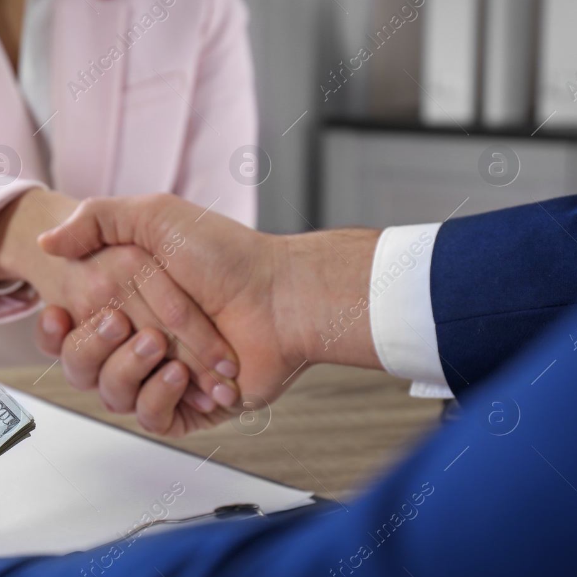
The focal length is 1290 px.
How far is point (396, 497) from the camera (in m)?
0.375
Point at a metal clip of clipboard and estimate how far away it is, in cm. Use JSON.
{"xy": [208, 515], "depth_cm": 55.9}
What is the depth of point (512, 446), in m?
0.363
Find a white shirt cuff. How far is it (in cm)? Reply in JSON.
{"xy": [408, 309], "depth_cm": 67.8}
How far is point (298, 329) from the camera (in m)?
0.765
